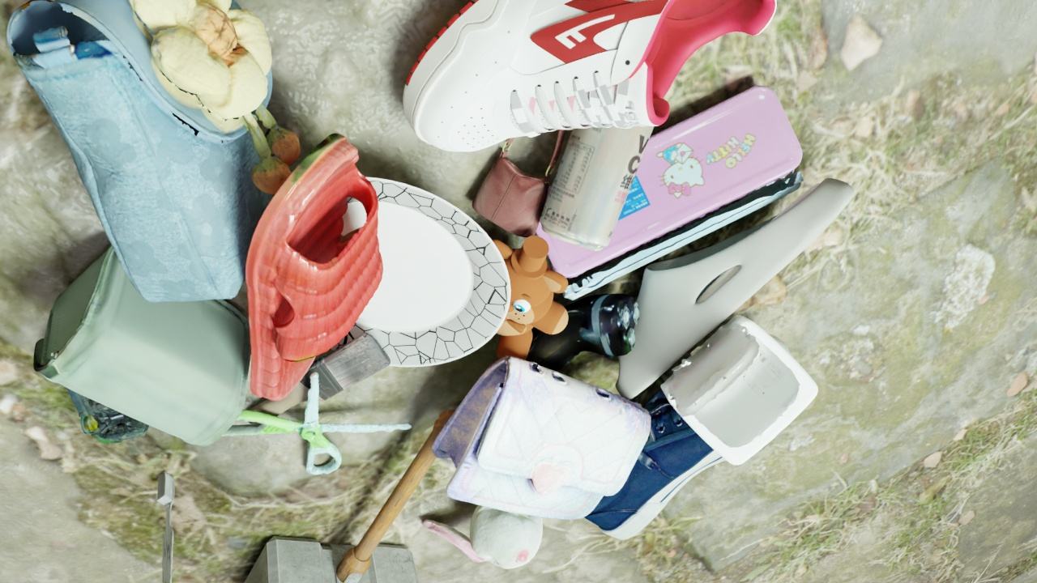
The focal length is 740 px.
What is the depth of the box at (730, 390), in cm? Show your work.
Opposite edges: (693, 431), (785, 348)
Actual size across the view ≈ 10.5 cm
Size in pixels = √((785 - 693)² + (431 - 348)²) = 124 px
Distance from the camera = focal length · actual size / size in pixels = 740 · 10.5 / 124 = 62.7 cm
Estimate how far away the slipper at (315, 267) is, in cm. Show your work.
Opposite edges: (339, 134), (256, 396)
Actual size across the view ≈ 17.9 cm
Size in pixels = √((339 - 256)² + (396 - 134)²) = 275 px
Distance from the camera = focal length · actual size / size in pixels = 740 · 17.9 / 275 = 48.2 cm
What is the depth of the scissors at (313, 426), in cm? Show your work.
Opposite edges: (223, 435), (409, 425)
Actual size across the view ≈ 16.1 cm
Size in pixels = √((409 - 223)² + (435 - 425)²) = 186 px
Distance from the camera = focal length · actual size / size in pixels = 740 · 16.1 / 186 = 64.1 cm
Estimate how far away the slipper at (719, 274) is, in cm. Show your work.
Opposite edges: (616, 384), (847, 183)
Actual size across the view ≈ 26.7 cm
Size in pixels = √((847 - 616)² + (384 - 183)²) = 306 px
Distance from the camera = focal length · actual size / size in pixels = 740 · 26.7 / 306 = 64.6 cm
